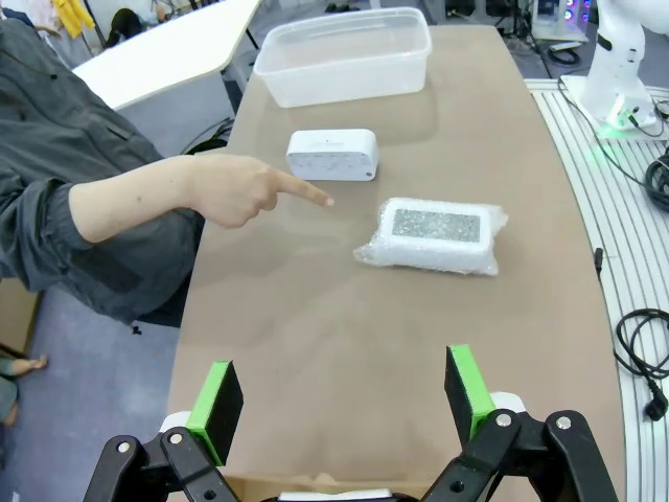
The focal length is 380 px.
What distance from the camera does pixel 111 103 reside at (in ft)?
3.196

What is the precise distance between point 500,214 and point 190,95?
2.688 metres

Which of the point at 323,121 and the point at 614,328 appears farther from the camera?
the point at 323,121

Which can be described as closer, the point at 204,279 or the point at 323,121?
the point at 204,279

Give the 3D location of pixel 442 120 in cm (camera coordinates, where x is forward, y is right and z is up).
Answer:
(62.3, 18.4, 23.9)

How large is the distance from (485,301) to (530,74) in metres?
2.082

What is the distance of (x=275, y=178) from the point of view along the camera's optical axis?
0.408m

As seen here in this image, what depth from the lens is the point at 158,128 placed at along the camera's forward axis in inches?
95.48

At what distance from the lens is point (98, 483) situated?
0.071 m

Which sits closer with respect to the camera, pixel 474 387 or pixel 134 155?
pixel 474 387

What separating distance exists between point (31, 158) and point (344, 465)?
0.589m

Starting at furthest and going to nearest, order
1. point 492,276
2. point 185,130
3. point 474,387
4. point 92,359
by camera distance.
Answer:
1. point 185,130
2. point 92,359
3. point 492,276
4. point 474,387

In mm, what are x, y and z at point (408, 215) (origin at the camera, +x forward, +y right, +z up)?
(475, 89, 52)

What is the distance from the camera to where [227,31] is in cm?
101.4

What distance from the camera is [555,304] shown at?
1.419ft

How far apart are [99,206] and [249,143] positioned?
1.196ft

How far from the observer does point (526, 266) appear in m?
0.467

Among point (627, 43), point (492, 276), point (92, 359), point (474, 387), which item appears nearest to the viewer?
point (474, 387)

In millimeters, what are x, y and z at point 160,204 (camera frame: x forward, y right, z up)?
(387, -196, 58)

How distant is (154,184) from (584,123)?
0.890 m

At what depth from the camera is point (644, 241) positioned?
569 millimetres

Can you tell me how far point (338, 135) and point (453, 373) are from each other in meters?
0.477

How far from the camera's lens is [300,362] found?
468mm
